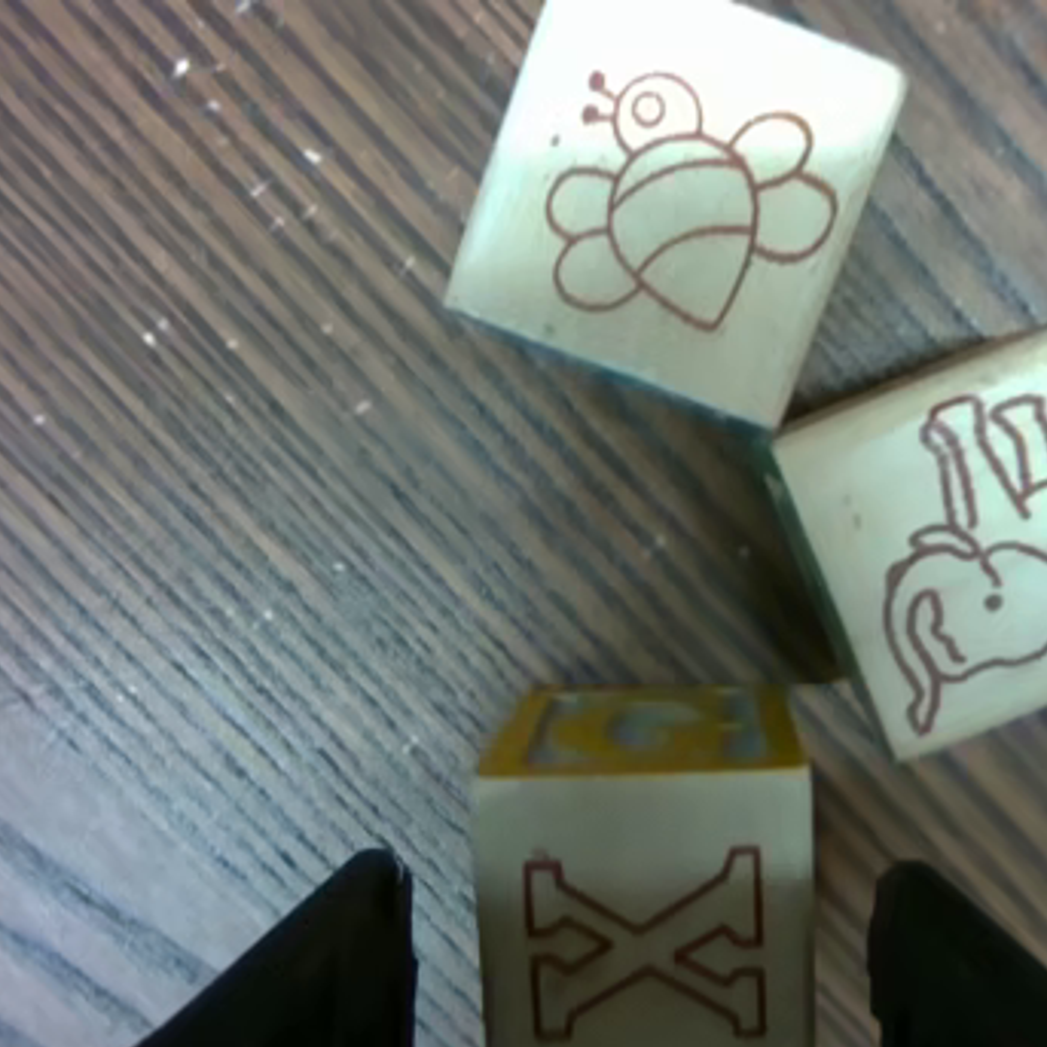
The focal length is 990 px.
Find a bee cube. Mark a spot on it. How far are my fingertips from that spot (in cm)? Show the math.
Where the fingertips would meet: pixel (663, 908), depth ~ 9.5 cm
Bee cube: pixel (697, 120), depth ~ 7.8 cm
Ahead = object depth - fingertip depth = 7.8 - 9.5 = -1.7 cm
Right of the fingertips ~ 0.3 cm
Down from the fingertips ~ -6.8 cm
Distance = sqrt(ahead**2 + right**2 + down**2) = sqrt((-1.7)**2 + 0.3**2 + (-6.8)**2) = 7.0 cm
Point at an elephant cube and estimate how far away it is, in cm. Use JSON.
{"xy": [975, 489], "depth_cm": 8.1}
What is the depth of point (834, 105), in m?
0.077
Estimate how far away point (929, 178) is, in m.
0.107
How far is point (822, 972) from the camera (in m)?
0.118
